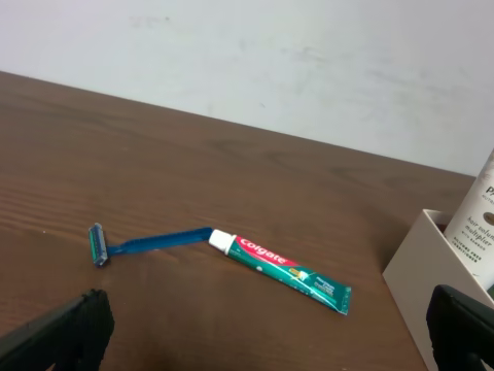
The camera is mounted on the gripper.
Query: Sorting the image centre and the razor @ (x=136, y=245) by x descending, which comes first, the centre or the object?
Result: the centre
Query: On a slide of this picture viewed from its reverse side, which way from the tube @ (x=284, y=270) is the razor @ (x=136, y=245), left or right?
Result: right
